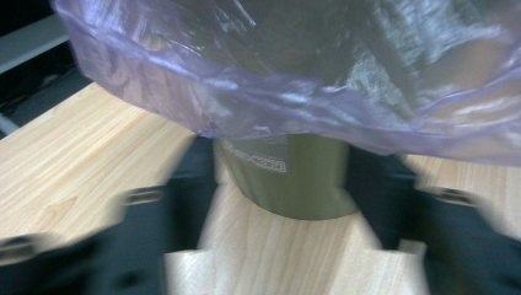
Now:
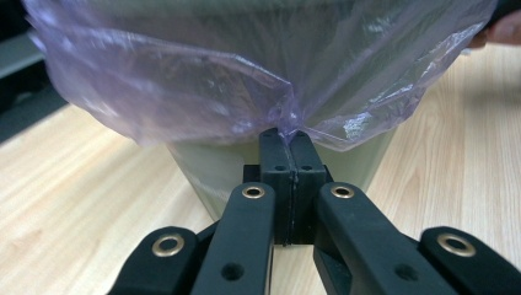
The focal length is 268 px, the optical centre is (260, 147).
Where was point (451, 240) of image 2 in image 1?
on the gripper
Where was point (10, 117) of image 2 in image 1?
[38, 99]
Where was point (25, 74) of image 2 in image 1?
[50, 57]
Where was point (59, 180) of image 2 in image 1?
[90, 151]
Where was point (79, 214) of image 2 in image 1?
[110, 183]
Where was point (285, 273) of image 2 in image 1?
[313, 243]
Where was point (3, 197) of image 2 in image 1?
[40, 166]
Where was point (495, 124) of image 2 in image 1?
out of view
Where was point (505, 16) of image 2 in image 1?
out of view
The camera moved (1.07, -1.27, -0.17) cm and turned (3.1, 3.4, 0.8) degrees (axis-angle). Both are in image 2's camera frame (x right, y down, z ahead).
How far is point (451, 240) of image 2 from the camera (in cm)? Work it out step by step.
Match in image 1: it moves with the camera, so can't triangulate
Depth ≈ 5.8 cm
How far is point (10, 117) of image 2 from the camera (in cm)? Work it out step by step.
Match in image 1: (38, 99)
Lens distortion: small
Without the rotation = (38, 99) rotated by (-3.1, -3.4, -0.8) degrees = (11, 115)
Shift in y = 115 − 117 = -2 px, too small to triangulate
Depth ≈ 158.1 cm
